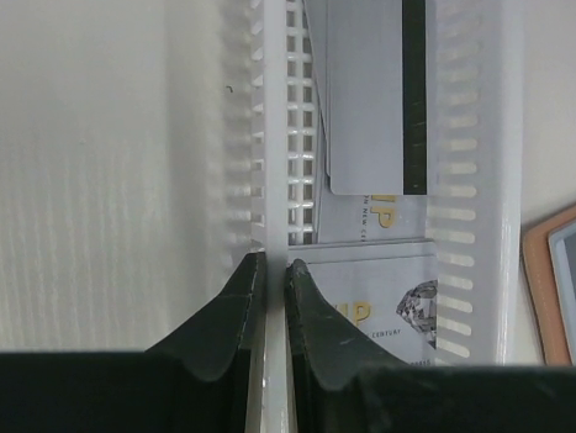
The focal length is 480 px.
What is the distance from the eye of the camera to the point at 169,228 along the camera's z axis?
0.571 ft

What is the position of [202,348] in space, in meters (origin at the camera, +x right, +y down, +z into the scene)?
(-0.014, 0.022, 0.079)

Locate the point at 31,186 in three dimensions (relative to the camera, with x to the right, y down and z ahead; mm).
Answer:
(-85, -10, 156)

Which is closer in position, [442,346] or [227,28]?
[227,28]

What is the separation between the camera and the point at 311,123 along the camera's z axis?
185mm

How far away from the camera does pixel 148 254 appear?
0.563 feet

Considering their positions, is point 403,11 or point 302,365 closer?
point 302,365

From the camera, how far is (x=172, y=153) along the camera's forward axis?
172 mm

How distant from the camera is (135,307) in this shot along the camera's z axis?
0.171 m

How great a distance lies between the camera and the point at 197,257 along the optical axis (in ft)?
0.583

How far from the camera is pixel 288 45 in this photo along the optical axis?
0.181m

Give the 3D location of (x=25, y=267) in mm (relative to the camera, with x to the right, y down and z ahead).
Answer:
(-87, 17, 156)

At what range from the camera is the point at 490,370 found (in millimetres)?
34

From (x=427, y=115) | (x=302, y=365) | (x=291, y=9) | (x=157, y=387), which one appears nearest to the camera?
(x=157, y=387)

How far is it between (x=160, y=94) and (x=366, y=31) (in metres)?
0.085

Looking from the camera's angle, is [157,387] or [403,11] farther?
[403,11]

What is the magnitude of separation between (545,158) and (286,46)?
150 mm

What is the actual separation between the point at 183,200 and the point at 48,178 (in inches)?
1.80

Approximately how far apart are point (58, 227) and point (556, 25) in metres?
0.250

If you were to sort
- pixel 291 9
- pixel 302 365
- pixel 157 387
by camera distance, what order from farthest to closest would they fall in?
pixel 291 9
pixel 302 365
pixel 157 387

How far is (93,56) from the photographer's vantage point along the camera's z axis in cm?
16.0

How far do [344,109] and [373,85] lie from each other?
0.017 m

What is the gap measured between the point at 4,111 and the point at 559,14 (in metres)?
0.256
